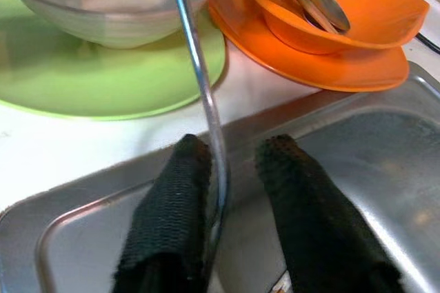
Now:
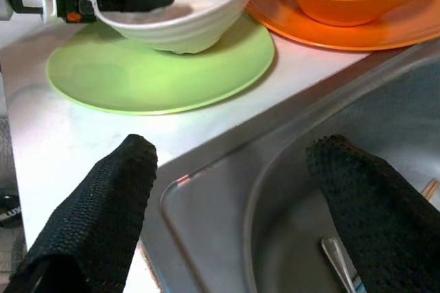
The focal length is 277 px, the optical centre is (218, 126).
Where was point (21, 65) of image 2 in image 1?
out of view
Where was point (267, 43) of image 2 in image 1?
[218, 54]
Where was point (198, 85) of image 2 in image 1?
[127, 88]
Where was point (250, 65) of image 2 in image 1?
[193, 77]
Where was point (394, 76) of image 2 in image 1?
[337, 120]
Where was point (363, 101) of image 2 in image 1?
[301, 140]
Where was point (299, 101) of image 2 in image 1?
[238, 131]
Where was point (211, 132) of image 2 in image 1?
[130, 151]
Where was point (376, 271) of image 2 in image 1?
on the gripper
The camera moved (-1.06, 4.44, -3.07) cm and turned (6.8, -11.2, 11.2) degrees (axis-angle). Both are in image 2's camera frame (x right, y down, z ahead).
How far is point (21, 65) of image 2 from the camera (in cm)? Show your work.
Same point in image 1: out of view, so can't triangulate
Depth ≈ 31.3 cm
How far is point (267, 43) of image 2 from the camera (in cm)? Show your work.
Same point in image 1: (218, 54)
Lens distortion: small
With the camera's turn undone = (218, 54) rotated by (-6.8, 11.2, -11.2) degrees = (261, 83)
Parallax in y = 83 − 43 = 40 px
Pixels from centre = 83 − 126 = -43 px
Depth = (focal length × move down − pixels from centre × move ahead) ÷ parallax = (277 × 4.44 − (-43) × (-3.07)) ÷ 40 = (1229.88 − 132.01) ÷ 40 = 1097.87 ÷ 40 = 27.4 cm
